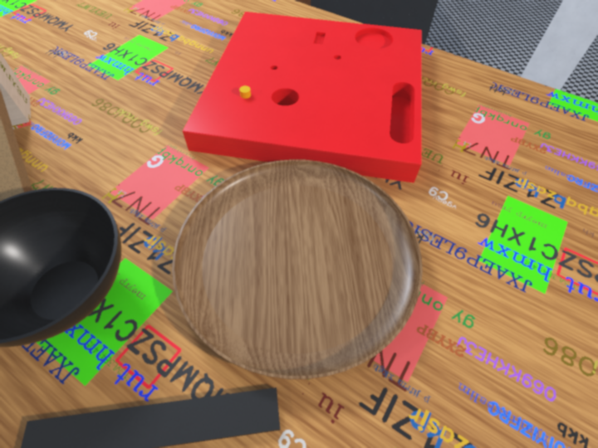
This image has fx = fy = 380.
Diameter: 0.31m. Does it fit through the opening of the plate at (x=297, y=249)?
no
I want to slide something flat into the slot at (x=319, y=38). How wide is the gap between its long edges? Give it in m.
0.01
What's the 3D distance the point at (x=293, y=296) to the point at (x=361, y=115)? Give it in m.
0.18
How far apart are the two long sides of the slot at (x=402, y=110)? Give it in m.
0.02
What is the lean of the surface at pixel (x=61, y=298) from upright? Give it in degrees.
90
